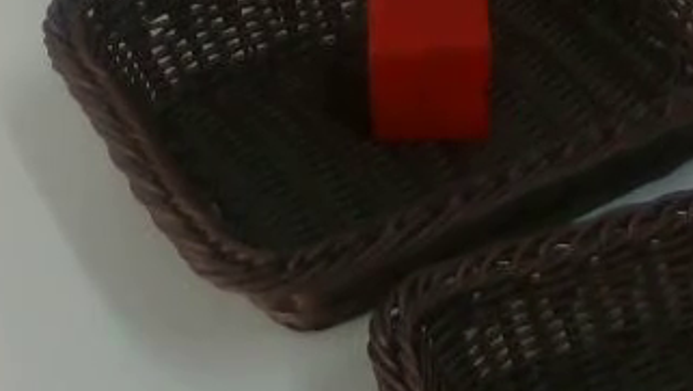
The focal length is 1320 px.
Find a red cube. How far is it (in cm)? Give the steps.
Location: (428, 57)
Endpoints: (368, 56), (491, 56)
Apparent span = 491 - 368 = 123 px
Actual span ≈ 4.9 cm
Distance = focal length · actual span / apparent span = 1320 · 4.9 / 123 = 52.6 cm
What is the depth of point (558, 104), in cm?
58.1
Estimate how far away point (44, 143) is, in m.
0.592
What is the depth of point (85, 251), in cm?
55.3
